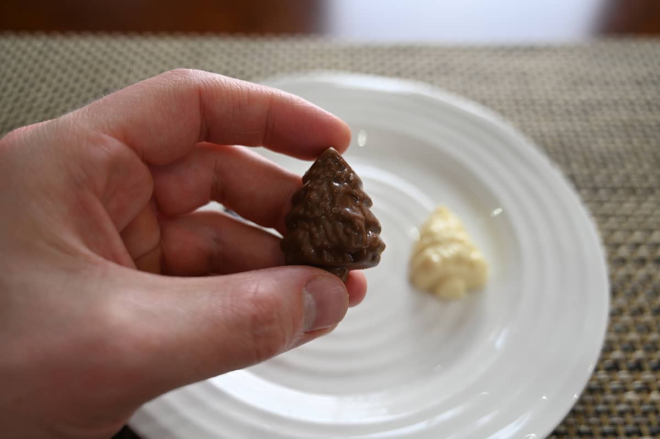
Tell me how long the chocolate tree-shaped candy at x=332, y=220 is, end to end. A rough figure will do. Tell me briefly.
Probably 0.04 m.
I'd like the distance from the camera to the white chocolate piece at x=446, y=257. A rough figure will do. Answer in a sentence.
That's 0.26 m.
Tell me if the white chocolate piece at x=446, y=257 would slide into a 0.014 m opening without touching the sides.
no
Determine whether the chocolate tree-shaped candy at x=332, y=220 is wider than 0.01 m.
yes
